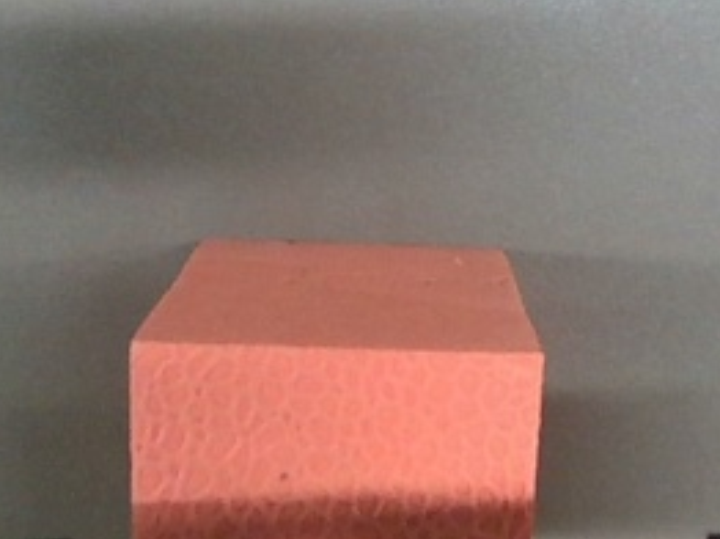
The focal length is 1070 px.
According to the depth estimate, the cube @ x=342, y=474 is 16 cm from the camera.
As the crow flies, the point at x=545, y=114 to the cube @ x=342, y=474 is 8 cm.
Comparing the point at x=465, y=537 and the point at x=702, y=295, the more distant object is the point at x=702, y=295.
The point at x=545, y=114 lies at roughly 20 cm from the camera.
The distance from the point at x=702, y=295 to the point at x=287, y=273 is 8 cm.
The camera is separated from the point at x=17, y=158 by 21 cm.
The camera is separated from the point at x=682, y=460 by 22 cm.
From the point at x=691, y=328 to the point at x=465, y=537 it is 8 cm.
